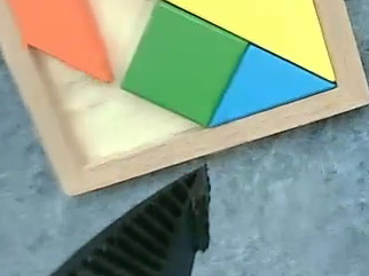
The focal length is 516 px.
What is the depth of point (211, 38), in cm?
18.2
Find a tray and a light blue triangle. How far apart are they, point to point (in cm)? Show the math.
Tray: pixel (63, 143), depth ≈ 19.7 cm
Light blue triangle: pixel (269, 86), depth ≈ 18.6 cm
Offset across the image ≈ 8.0 cm
Depth offset = 19.7 - 18.6 = 1.1 cm
Distance = sqrt(offset across the image^2 + depth offset^2) = sqrt(8.0^2 + 1.1^2) = 8.1 cm
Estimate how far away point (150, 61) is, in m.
0.18
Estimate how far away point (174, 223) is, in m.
0.11
